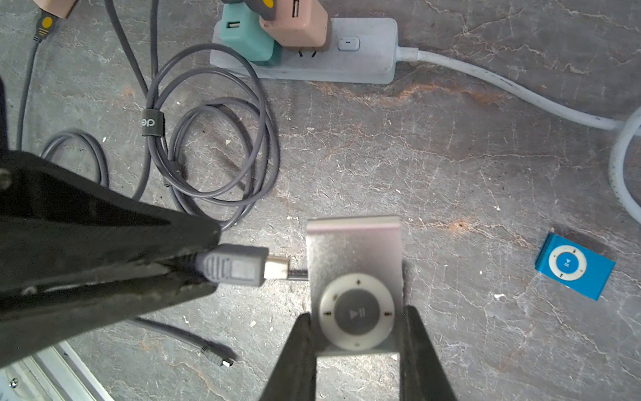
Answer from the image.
**How far is pixel (69,92) located from pixel (512,56)?
A. 52.6 inches B. 86.4 inches C. 19.5 inches D. 32.0 inches**
C

**If you measured straight from pixel (407,314) to pixel (439,80) with a ruler, what would you get?
A. 2.6 inches B. 4.5 inches C. 7.9 inches**
C

**What's the z-distance of pixel (512,56) from the camera?
A. 4.4 inches B. 8.1 inches**
B

**I'm trying to tell which is farther from the camera, pixel (407,314) or pixel (545,371).
A. pixel (545,371) B. pixel (407,314)**
A

**Estimate how far from the lens pixel (283,113) is.
A. 10.9 inches B. 19.3 inches**
A

**How far into the scene is pixel (69,92), counting from the camera?
A. 60.1 inches B. 30.1 inches C. 15.1 inches**
C

